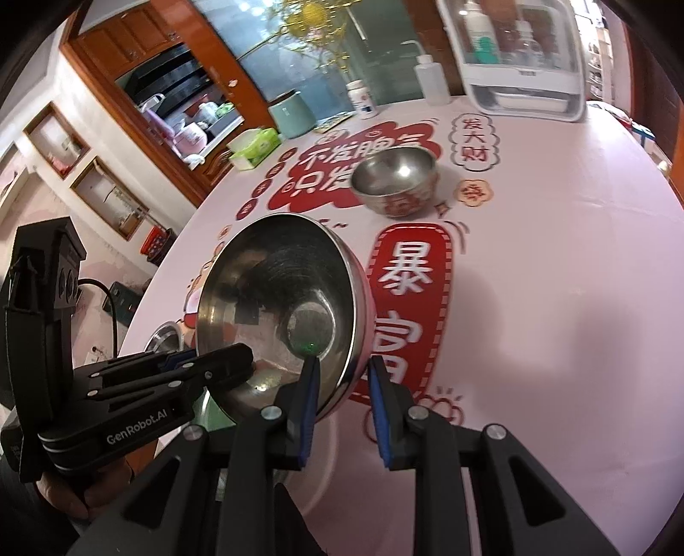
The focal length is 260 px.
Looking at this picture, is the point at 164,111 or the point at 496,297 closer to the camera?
the point at 496,297

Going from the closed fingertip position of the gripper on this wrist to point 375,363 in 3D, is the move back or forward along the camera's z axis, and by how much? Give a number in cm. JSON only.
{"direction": "back", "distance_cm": 1.8}

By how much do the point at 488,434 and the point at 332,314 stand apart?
127mm

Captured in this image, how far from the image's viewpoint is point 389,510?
158 millimetres

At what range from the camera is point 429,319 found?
233 mm

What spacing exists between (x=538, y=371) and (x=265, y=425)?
20.9cm

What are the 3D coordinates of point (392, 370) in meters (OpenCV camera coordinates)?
(0.044, 0.068, 0.223)

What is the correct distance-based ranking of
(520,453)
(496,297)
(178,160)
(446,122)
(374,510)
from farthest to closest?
1. (178,160)
2. (446,122)
3. (496,297)
4. (374,510)
5. (520,453)

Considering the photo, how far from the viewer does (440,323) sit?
0.744 feet

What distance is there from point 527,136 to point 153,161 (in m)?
1.599

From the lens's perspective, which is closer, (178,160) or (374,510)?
(374,510)

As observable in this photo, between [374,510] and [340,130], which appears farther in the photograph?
[340,130]

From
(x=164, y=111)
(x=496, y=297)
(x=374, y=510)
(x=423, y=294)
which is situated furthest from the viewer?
(x=164, y=111)

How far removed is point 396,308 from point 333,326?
10.0cm

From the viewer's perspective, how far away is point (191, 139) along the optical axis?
1204 millimetres

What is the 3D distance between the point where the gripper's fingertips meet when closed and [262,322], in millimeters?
82

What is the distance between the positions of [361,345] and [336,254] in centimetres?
6.0

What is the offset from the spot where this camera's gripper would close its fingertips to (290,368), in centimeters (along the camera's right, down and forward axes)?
(-3.8, 1.5, 4.6)

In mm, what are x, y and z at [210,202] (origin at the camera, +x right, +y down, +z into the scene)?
(-395, -274, 668)

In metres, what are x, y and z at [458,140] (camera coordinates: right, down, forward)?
(0.197, -0.264, 0.358)

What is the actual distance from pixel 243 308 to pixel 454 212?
0.256m

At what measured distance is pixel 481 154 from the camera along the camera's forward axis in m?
0.319

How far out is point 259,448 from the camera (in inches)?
2.42

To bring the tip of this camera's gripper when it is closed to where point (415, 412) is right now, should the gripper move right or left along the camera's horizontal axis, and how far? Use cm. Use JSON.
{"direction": "right", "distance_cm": 2.3}

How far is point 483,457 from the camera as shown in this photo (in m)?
0.060

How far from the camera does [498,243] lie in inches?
9.42

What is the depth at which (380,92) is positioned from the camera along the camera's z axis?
0.559 m
